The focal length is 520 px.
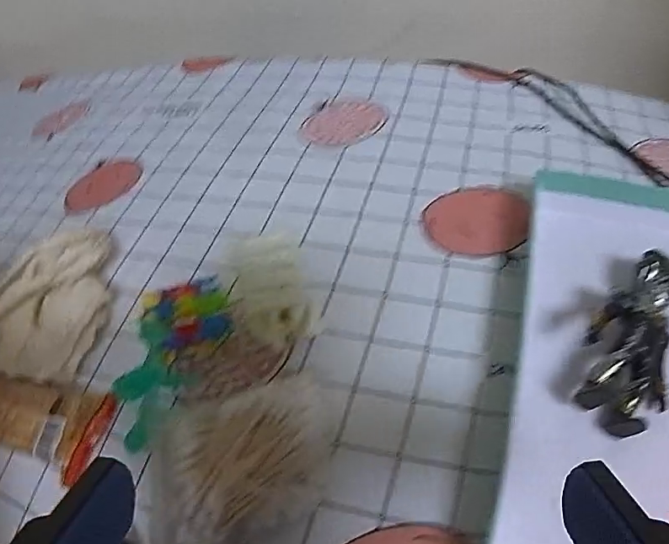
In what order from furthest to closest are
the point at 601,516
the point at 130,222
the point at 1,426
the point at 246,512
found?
the point at 130,222
the point at 1,426
the point at 246,512
the point at 601,516

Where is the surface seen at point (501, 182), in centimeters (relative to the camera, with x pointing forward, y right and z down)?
(33.4, 11.2, -6.1)

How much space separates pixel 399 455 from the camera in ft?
0.730

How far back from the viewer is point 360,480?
217mm

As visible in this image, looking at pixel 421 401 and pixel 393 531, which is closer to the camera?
pixel 393 531

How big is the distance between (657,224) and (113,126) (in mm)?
472

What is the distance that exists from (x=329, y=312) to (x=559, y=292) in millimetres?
127

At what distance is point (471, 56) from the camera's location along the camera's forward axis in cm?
50.3

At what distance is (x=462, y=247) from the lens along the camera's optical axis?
0.986 feet

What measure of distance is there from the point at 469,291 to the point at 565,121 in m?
0.200

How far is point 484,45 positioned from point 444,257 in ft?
1.024

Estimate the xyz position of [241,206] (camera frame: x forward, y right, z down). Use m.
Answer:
(0.351, -0.064, -0.045)

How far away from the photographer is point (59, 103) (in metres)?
0.536

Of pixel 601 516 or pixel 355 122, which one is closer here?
pixel 601 516

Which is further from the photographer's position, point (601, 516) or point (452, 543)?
point (452, 543)

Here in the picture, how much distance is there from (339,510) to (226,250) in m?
0.179

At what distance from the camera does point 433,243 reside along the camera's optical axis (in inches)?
12.00

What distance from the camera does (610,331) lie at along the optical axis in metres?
0.217

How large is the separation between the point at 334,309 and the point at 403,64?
286mm

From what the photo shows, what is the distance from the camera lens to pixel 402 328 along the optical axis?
26.8cm

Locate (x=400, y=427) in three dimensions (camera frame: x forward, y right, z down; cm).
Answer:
(23.2, 3.1, 7.2)

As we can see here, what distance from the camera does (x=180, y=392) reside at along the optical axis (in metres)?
0.259

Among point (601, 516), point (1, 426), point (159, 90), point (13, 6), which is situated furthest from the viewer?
point (13, 6)
